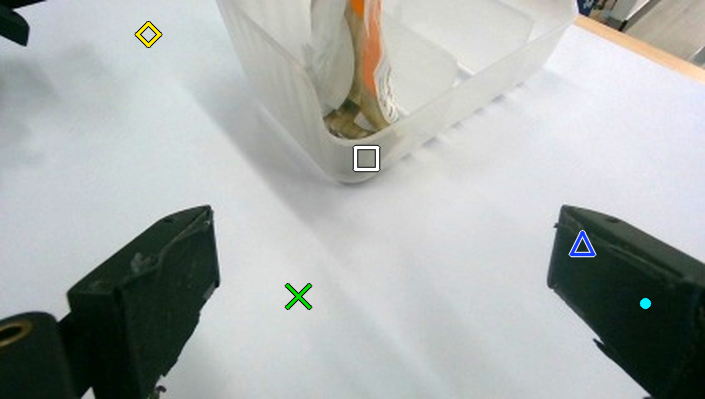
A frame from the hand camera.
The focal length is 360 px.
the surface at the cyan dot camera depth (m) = 0.065
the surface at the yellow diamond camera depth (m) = 0.332
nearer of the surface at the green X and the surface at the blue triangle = surface at the blue triangle
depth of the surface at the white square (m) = 0.204
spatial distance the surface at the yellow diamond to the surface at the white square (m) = 0.268
